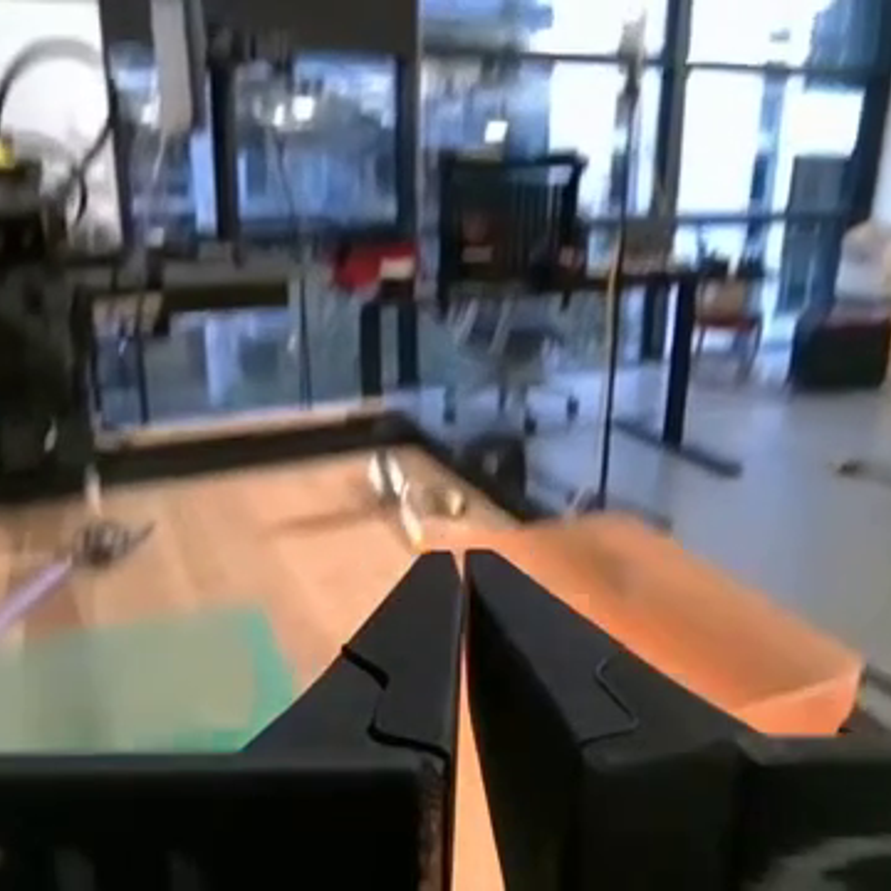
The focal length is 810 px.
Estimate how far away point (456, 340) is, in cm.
380.5
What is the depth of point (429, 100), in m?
3.88
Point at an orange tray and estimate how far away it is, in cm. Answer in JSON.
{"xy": [714, 634], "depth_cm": 42.2}
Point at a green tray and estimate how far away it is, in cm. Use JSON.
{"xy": [169, 684], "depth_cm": 38.8}
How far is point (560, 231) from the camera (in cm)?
257.0
